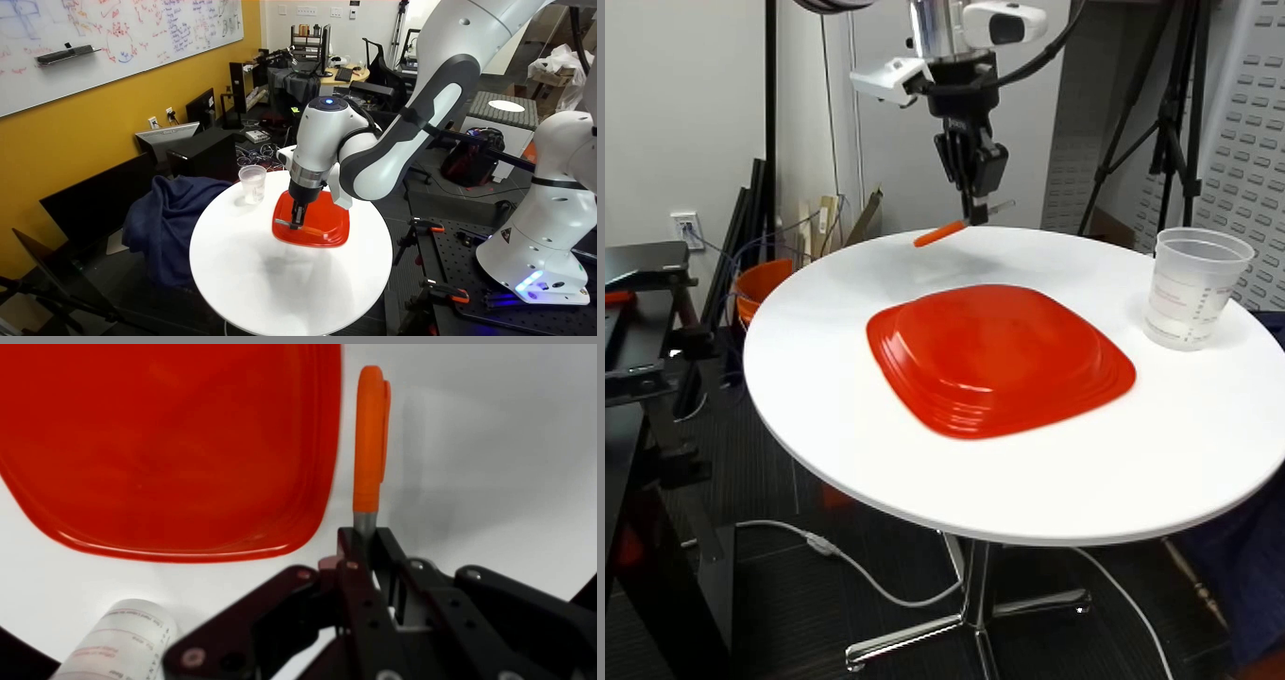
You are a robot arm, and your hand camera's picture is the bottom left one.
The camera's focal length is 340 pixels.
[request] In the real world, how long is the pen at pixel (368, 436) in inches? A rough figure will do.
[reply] 3
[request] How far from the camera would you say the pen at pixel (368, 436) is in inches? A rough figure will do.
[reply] 6
